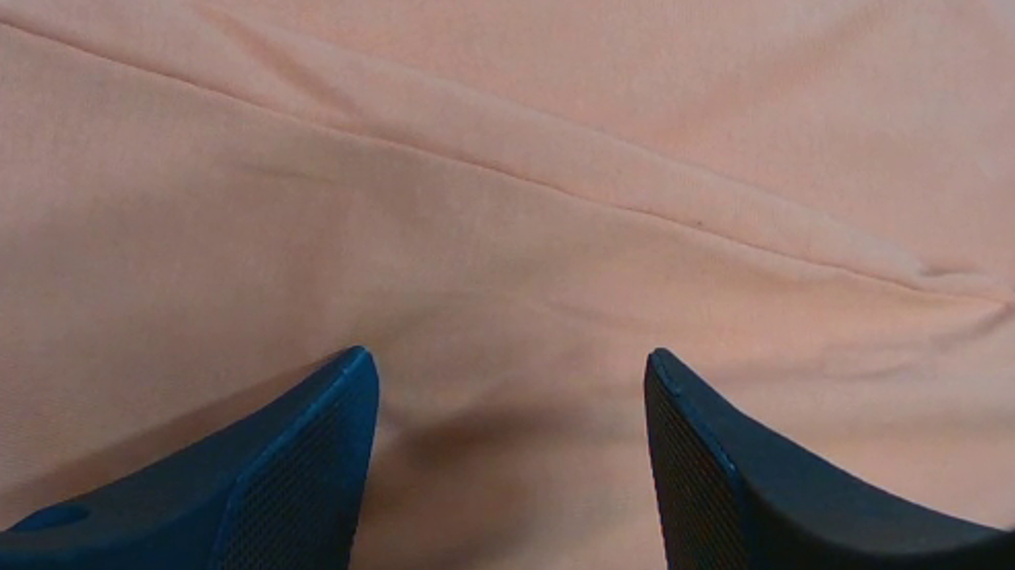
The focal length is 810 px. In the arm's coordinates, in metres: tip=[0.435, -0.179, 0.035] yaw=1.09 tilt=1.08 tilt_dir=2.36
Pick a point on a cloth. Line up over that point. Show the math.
Cloth: at (507, 75)
Where the gripper would land: (469, 366)
Gap right in the image ~ 0.007 m
Gap up in the image ~ 0.062 m
Image right, in the arm's axes = (cos(yaw), sin(yaw)) = (cos(1.09), sin(1.09)) = (0.462, 0.887)
Image up, in the arm's axes = (-sin(yaw), cos(yaw)) = (-0.887, 0.462)
Move = gap right * image right + gap up * image up = 0.007 * (0.462, 0.887) + 0.062 * (-0.887, 0.462) = (-0.052, 0.035) m
Target = tip + move = (0.435, -0.179) + (-0.052, 0.035) = (0.383, -0.144) m
Distance to move = sqrt((-0.052)**2 + 0.035**2) = 0.063 m
Lined up before the move (within 0.02 m)? 0.063 >= 0.02, so no
